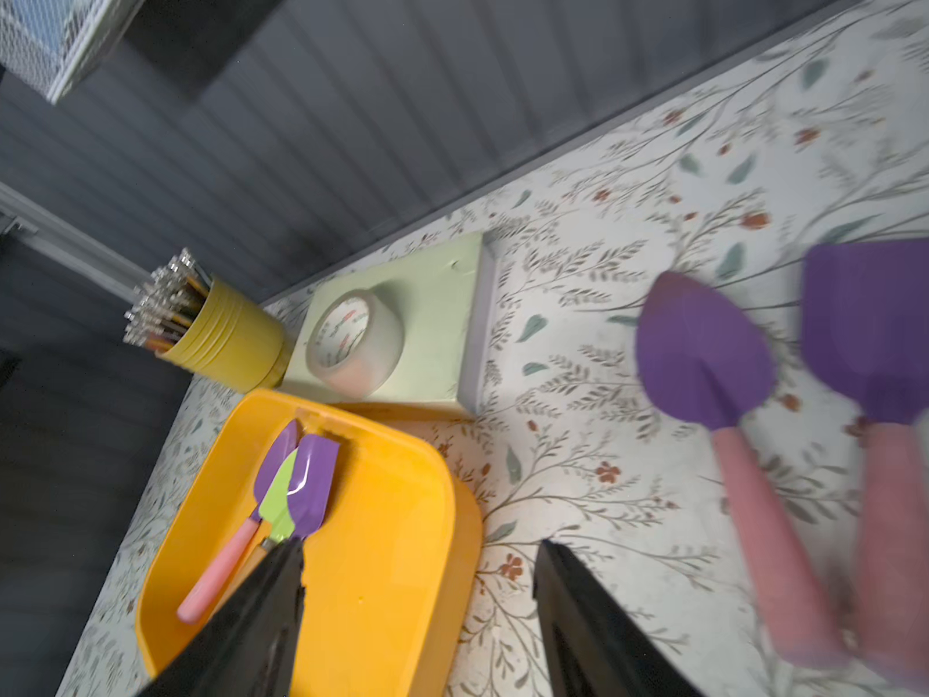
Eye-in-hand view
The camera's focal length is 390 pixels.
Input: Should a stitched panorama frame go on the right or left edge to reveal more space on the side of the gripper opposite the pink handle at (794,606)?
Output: Left
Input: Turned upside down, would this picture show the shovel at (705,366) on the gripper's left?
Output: Yes
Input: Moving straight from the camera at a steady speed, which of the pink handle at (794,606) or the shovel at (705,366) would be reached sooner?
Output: The pink handle
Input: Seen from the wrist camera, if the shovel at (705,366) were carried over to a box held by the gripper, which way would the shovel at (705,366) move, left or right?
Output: Left
